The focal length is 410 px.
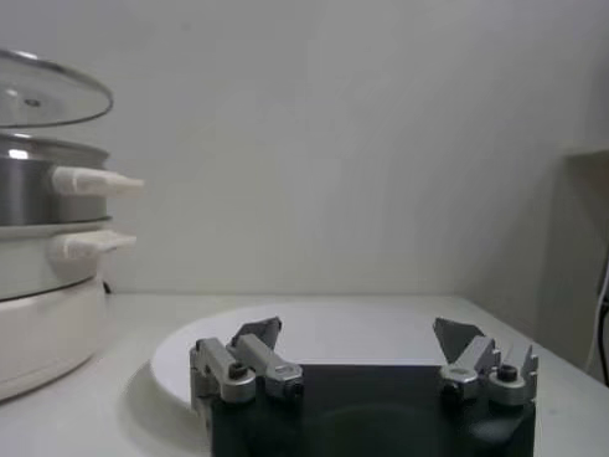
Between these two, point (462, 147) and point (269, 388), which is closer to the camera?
point (269, 388)

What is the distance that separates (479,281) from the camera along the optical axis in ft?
2.573

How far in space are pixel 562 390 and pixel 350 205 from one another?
46.6 cm

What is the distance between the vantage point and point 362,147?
74.9cm

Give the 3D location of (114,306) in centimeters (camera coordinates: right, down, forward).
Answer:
(-30.5, 12.6, 68.4)

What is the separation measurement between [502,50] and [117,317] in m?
0.808

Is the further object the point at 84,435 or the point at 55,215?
the point at 55,215

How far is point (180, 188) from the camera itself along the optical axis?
0.748 meters

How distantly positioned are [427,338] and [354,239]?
287 millimetres

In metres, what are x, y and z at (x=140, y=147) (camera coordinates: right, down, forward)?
(-0.285, -0.142, 0.738)

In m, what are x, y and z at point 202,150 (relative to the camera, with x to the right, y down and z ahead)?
(-0.179, -0.138, 0.741)

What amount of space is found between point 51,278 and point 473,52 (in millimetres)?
747

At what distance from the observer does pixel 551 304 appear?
0.794 meters

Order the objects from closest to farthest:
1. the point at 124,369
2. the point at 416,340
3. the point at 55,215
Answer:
the point at 55,215
the point at 124,369
the point at 416,340

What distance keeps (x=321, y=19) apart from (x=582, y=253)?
2.260 feet

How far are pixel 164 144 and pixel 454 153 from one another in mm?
533

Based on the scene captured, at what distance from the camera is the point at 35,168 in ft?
1.172

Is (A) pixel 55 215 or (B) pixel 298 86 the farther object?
(B) pixel 298 86

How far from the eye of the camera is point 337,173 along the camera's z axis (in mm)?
753

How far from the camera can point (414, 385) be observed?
0.150 metres

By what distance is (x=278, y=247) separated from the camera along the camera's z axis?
0.766m

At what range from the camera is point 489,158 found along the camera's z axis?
29.83 inches

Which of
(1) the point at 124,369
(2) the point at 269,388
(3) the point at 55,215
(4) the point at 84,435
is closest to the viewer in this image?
(2) the point at 269,388
